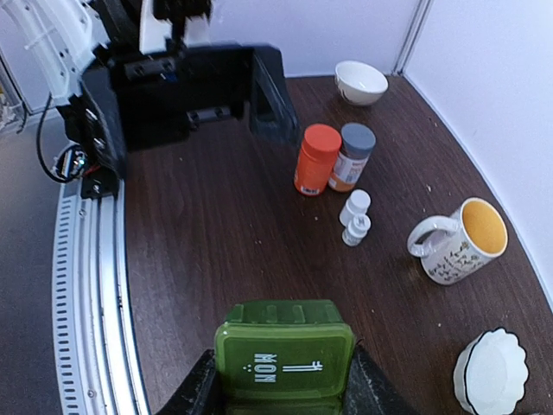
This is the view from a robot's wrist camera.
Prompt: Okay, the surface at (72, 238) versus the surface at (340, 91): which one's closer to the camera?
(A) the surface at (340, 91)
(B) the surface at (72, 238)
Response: B

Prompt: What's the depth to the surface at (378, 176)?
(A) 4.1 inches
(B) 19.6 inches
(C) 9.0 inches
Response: B

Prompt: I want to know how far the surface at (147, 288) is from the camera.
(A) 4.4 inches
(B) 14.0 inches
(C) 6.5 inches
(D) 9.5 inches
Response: B

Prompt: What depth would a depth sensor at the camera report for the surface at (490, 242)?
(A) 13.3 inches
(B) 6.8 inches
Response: A

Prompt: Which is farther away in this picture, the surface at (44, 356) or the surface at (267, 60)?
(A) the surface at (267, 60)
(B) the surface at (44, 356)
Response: B

